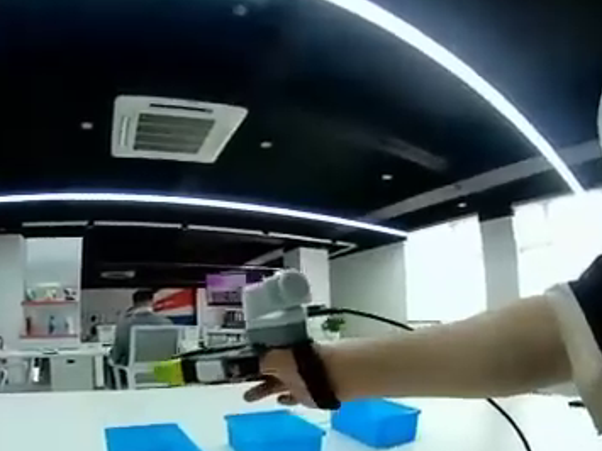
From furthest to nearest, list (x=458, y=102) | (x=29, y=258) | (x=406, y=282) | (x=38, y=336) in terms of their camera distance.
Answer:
(x=406, y=282) > (x=29, y=258) > (x=38, y=336) > (x=458, y=102)

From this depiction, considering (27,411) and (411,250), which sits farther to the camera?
(411,250)

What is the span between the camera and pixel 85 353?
2589mm

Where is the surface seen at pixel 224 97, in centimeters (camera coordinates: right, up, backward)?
(-50.4, 96.3, -247.9)

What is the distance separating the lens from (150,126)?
2.46 metres

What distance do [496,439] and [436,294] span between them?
15.688ft

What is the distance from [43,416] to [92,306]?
171.98 inches

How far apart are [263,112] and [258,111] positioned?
4.3 centimetres

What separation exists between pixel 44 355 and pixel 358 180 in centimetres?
371.5

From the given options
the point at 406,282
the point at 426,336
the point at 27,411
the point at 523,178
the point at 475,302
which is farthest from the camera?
the point at 406,282

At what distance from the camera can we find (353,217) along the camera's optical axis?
5.11 m

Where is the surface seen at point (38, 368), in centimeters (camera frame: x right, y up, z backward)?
(-267.2, -132.8, -270.1)

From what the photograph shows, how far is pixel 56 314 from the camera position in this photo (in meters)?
3.19

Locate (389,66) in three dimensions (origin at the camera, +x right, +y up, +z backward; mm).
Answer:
(646, 1139, -2301)

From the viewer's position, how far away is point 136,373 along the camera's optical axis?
7.746 feet

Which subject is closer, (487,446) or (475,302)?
(487,446)

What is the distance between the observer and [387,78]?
2430 mm

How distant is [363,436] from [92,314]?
4798 mm

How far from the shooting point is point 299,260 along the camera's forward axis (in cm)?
540.3

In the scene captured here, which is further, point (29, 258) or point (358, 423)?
point (29, 258)

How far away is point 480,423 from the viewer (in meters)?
0.62

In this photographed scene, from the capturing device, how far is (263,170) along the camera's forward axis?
145.87 inches

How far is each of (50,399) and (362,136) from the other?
305.2 centimetres
